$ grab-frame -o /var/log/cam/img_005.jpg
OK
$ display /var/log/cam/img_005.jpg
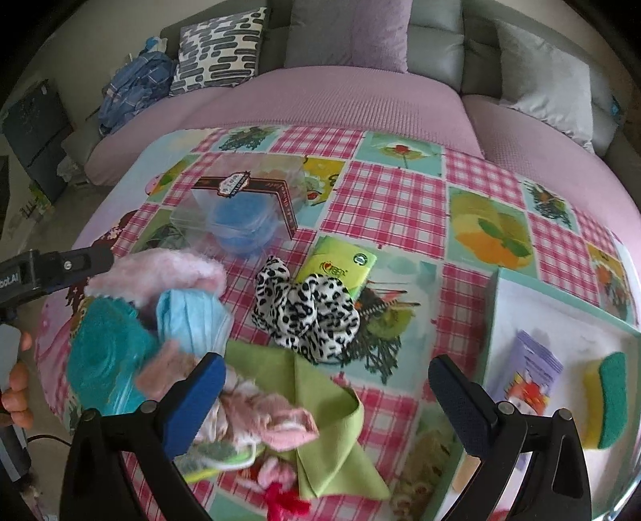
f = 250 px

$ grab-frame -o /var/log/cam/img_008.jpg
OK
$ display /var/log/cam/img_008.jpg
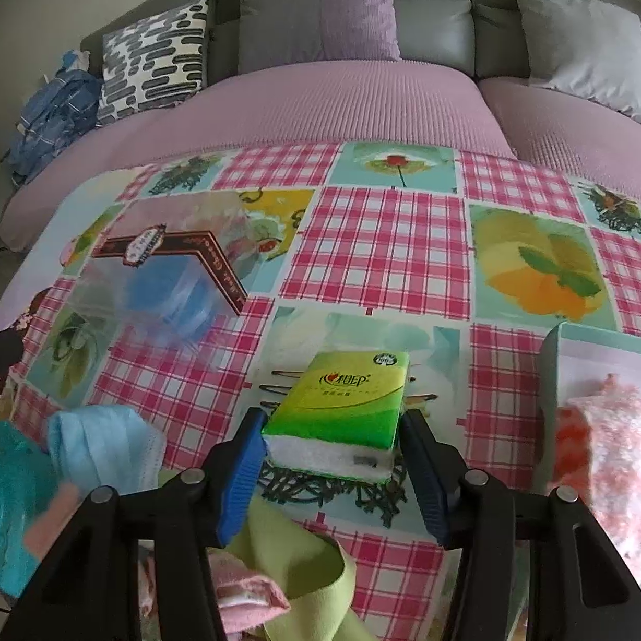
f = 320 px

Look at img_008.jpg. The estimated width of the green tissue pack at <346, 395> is 43 mm.
